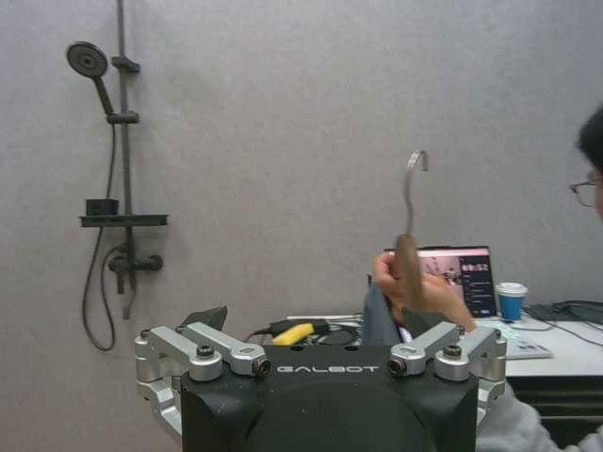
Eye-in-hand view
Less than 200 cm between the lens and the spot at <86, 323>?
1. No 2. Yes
2
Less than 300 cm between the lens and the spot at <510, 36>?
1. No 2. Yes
2
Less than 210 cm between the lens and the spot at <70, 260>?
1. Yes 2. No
1
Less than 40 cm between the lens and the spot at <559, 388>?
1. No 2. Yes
1
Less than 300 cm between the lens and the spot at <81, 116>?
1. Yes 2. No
1
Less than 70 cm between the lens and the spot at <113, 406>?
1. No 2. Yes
1
